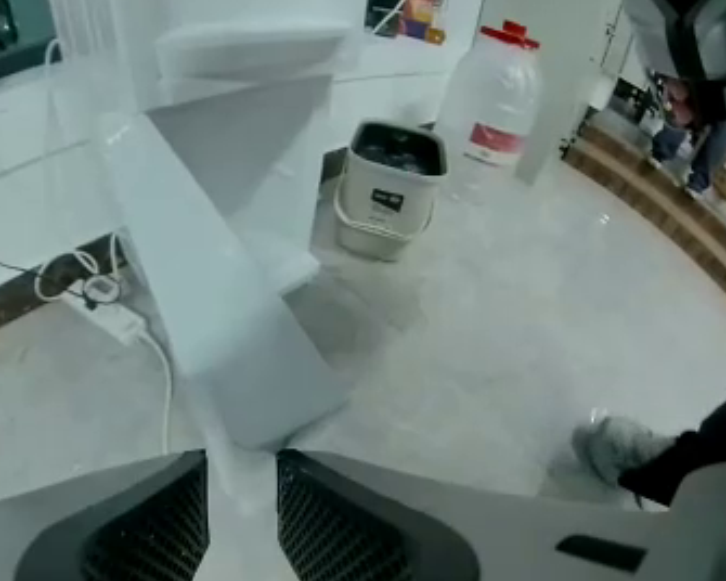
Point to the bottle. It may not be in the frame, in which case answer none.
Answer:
column 499, row 94
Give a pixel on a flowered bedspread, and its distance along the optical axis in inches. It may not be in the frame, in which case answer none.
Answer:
none
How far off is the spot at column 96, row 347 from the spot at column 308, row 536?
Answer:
That's roughly 21.5 inches.
